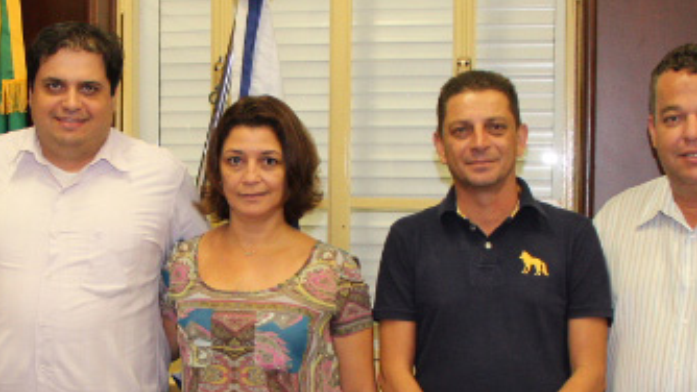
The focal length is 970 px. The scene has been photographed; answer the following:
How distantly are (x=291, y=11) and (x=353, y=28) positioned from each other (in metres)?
0.22

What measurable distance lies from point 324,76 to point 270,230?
1.47m

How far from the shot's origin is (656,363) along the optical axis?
2.02 metres

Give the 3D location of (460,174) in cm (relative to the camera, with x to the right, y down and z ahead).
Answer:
(22, -4, 197)

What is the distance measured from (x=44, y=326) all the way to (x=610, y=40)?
1.83 meters

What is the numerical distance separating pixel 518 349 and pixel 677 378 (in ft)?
1.09

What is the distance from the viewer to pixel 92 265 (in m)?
1.99

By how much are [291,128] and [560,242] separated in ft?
1.89

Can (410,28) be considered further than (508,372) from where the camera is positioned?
Yes

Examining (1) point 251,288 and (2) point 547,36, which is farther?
(2) point 547,36

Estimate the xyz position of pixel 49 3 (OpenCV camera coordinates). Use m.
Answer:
(-0.96, -0.62, 3.06)

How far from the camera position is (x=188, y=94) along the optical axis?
11.1 ft

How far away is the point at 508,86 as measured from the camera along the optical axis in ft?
6.55

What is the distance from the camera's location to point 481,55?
10.9ft

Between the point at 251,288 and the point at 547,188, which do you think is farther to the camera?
the point at 547,188

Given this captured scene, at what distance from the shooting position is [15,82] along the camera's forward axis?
285 centimetres

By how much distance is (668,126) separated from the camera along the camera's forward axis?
2084mm

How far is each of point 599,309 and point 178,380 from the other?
116 cm

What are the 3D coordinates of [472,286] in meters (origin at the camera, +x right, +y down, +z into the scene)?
(0.24, 0.18, 1.94)

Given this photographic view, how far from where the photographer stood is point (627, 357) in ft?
6.75

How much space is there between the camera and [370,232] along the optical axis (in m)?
3.33
